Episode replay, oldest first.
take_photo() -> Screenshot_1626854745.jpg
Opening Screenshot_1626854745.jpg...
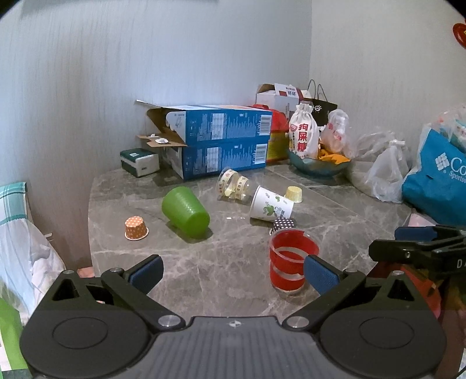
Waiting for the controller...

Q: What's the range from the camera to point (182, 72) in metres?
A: The range from the camera to point (182, 72) is 0.700 m.
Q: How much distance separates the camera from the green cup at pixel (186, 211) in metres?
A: In camera coordinates, the green cup at pixel (186, 211) has a depth of 0.382 m.
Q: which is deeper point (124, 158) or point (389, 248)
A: In this photo, of point (124, 158) and point (389, 248), the more distant one is point (124, 158).
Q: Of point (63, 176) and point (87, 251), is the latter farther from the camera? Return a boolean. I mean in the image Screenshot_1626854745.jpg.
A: true
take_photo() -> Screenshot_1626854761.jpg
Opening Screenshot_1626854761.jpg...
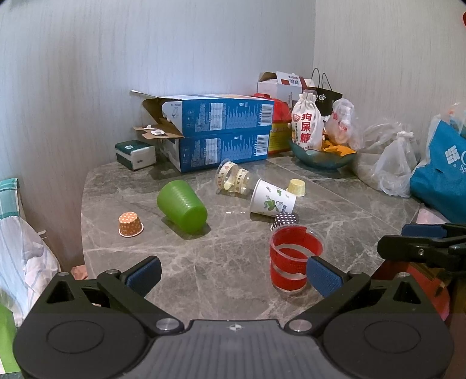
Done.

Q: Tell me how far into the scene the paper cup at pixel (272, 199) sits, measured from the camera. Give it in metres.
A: The estimated depth of the paper cup at pixel (272, 199) from the camera is 0.415 m.
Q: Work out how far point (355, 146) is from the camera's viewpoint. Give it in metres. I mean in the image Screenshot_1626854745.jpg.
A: Seen from the camera, point (355, 146) lies at a depth of 0.652 m.
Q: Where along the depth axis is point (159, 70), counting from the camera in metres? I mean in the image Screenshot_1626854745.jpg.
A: The range from the camera to point (159, 70) is 0.648 m.
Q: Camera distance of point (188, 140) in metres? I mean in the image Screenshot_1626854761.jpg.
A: The camera sees point (188, 140) at a depth of 0.590 m.
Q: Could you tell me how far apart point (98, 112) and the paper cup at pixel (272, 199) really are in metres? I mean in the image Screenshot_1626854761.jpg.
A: Point (98, 112) and the paper cup at pixel (272, 199) sit about 0.633 m from each other.
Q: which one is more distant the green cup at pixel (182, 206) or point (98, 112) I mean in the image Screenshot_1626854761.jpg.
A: Between the green cup at pixel (182, 206) and point (98, 112), the greater distance from the camera belongs to point (98, 112).
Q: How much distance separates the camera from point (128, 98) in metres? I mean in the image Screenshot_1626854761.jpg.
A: The z-distance from the camera to point (128, 98) is 0.669 m.
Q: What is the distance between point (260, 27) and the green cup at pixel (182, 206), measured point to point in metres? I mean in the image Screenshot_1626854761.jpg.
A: In the real scene, point (260, 27) and the green cup at pixel (182, 206) are separated by 0.908 m, point to point.
